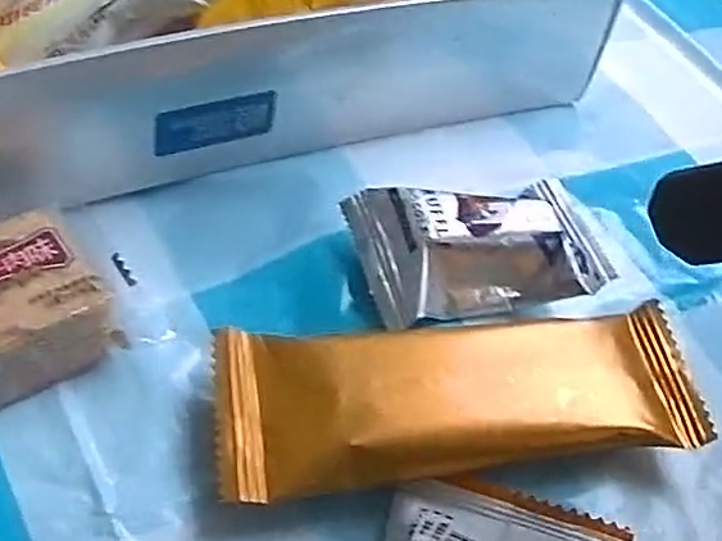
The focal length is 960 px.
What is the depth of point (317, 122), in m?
0.244
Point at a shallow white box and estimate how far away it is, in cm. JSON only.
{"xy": [167, 127], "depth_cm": 22.2}
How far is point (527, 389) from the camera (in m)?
0.198
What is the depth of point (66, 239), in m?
0.201
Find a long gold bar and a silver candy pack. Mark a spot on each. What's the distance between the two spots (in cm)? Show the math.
Long gold bar: at (449, 403), depth ≈ 19.5 cm
Silver candy pack: at (481, 251), depth ≈ 21.5 cm
Difference across the image ≈ 3.4 cm
Depth difference = 21.5 - 19.5 = 2.0 cm
Distance = √(difference across the image² + depth difference²) = √(3.4² + 2.0²) = 3.9 cm
